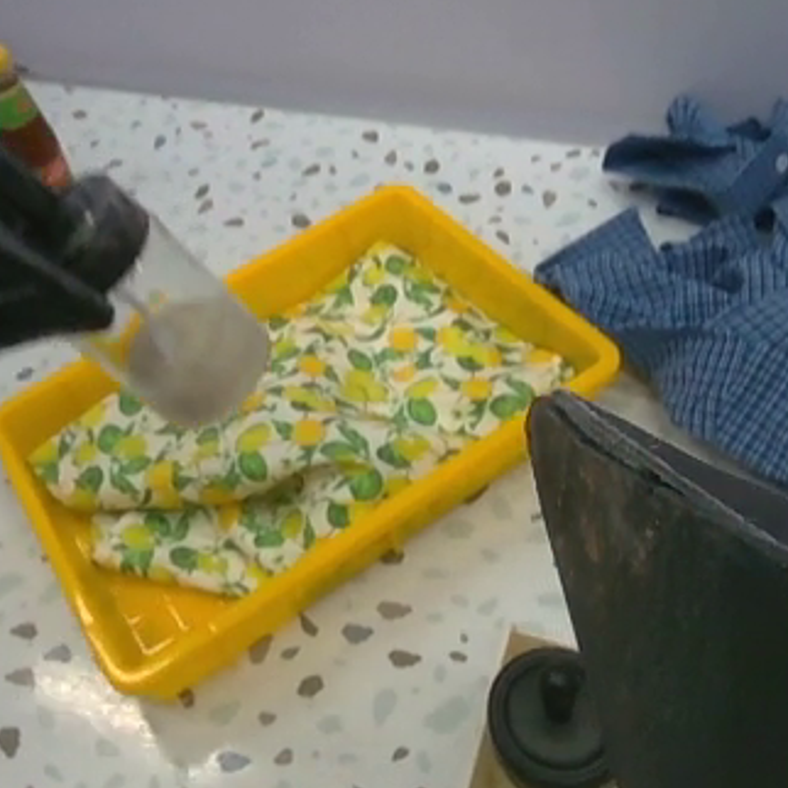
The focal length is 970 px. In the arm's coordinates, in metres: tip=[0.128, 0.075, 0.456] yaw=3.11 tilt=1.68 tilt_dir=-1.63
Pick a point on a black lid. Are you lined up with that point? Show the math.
Black lid: at (544, 730)
Where the gripper would land if it went straight down: below the picture
Gap right in the picture ≈ 0.054 m
Gap up in the picture ≈ 0.071 m
Picture right, in the arm's axes = (cos(yaw), sin(yaw)) = (cos(3.11), sin(3.11)) = (-1.000, 0.032)
Picture up, in the arm's axes = (-sin(yaw), cos(yaw)) = (-0.032, -1.000)
Move = gap right * picture right + gap up * picture up = 0.054 * (-1.000, 0.032) + 0.071 * (-0.032, -1.000) = (-0.056, -0.069) m
Target = tip + move = (0.128, 0.075) + (-0.056, -0.069) = (0.072, 0.006) m
Length of the move = sqrt((-0.056)^2 + (-0.069)^2) = 0.089 m
Lined up (within 0.02 m)? 0.089 >= 0.02, so no
